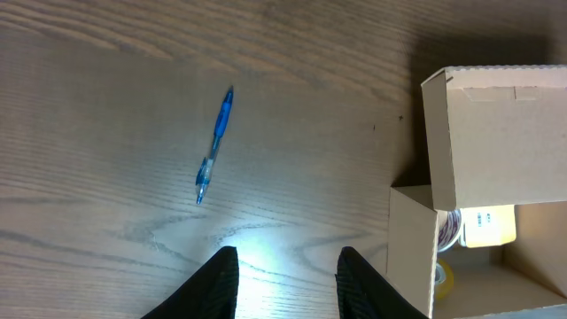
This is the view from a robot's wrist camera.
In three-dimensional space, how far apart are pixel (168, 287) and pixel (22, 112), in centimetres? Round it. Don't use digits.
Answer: twenty-seven centimetres
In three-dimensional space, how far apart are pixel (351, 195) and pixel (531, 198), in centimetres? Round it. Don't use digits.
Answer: twenty centimetres
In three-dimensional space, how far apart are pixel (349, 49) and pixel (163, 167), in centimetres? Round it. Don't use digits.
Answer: twenty-seven centimetres
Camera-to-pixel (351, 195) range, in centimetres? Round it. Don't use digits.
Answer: thirty-nine centimetres
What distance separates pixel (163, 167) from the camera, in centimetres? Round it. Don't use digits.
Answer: thirty-five centimetres
